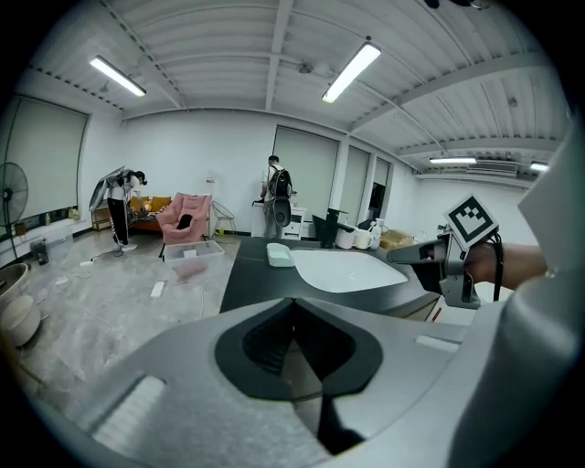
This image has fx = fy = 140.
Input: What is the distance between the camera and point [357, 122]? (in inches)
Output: 94.0in
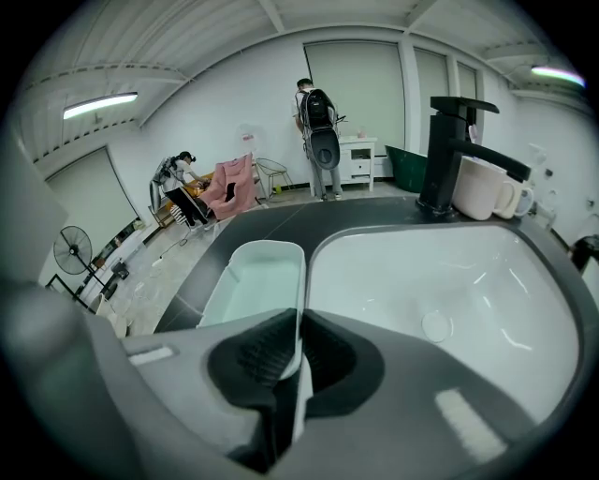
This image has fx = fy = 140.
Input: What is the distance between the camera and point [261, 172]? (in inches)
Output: 86.1in
